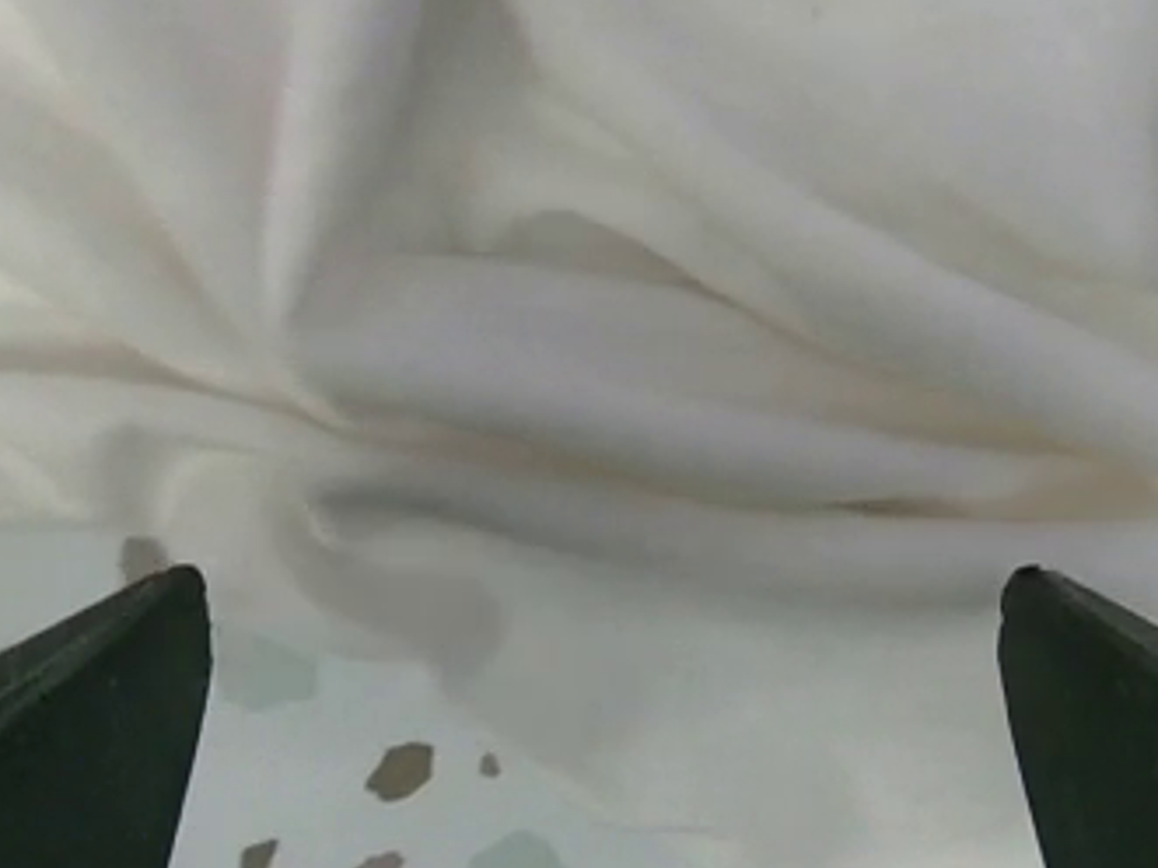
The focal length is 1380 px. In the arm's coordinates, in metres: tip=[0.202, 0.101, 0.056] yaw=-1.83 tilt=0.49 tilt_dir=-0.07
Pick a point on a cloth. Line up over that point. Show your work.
Cloth: at (631, 131)
Going straight down, the gripper lands at: (638, 450)
Gap right in the picture ≈ -0.001 m
Gap up in the picture ≈ 0.043 m
Picture right, in the arm's axes = (cos(yaw), sin(yaw)) = (cos(-1.83), sin(-1.83)) = (-0.256, -0.967)
Picture up, in the arm's axes = (-sin(yaw), cos(yaw)) = (0.967, -0.256)
Move = gap right * picture right + gap up * picture up = -0.001 * (-0.256, -0.967) + 0.043 * (0.967, -0.256) = (0.042, -0.010) m
Goal = tip + move = (0.202, 0.101) + (0.042, -0.010) = (0.244, 0.091) m
Distance to move = sqrt(0.042^2 + (-0.010)^2) = 0.043 m
Lined up to begin with (within 0.02 m)? 0.043 >= 0.02, so no
